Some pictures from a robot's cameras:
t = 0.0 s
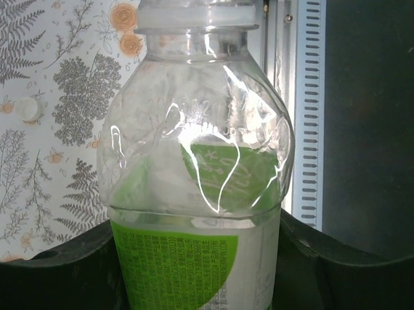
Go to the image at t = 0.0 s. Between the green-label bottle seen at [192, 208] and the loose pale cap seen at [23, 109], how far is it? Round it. roughly 16 inches
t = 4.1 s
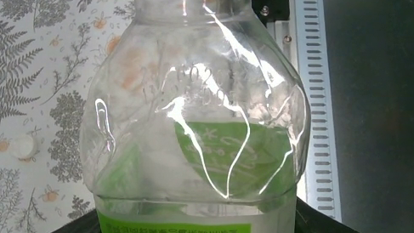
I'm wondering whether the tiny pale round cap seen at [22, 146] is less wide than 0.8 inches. no
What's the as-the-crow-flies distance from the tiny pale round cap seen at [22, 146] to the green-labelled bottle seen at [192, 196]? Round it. roughly 17 inches
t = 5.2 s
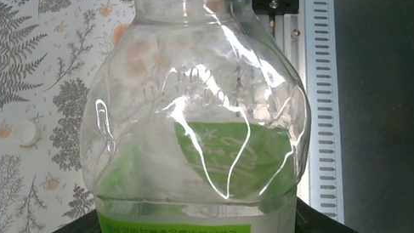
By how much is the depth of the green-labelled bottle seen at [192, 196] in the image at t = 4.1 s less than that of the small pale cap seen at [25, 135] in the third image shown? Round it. 14 inches
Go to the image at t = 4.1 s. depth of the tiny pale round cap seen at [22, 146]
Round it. roughly 17 inches
